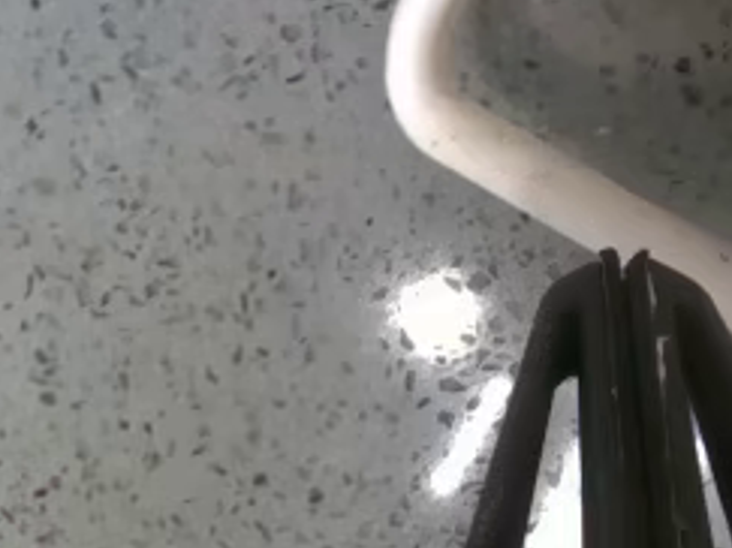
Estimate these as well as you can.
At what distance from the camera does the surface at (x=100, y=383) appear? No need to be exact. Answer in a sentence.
The camera sees the surface at (x=100, y=383) at a depth of 215 millimeters.
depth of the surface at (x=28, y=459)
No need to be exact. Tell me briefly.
The depth of the surface at (x=28, y=459) is 224 millimeters.
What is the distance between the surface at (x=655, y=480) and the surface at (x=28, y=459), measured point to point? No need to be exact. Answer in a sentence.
The segment joining the surface at (x=655, y=480) and the surface at (x=28, y=459) has a length of 171 millimeters.
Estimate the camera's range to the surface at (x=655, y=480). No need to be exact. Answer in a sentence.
The estimated depth of the surface at (x=655, y=480) from the camera is 86 millimeters.
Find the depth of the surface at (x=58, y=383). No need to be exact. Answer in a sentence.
Relative to the camera, the surface at (x=58, y=383) sits at a depth of 218 millimeters.
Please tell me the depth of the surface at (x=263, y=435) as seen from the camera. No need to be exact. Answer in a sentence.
The distance between the camera and the surface at (x=263, y=435) comes out to 206 millimeters.
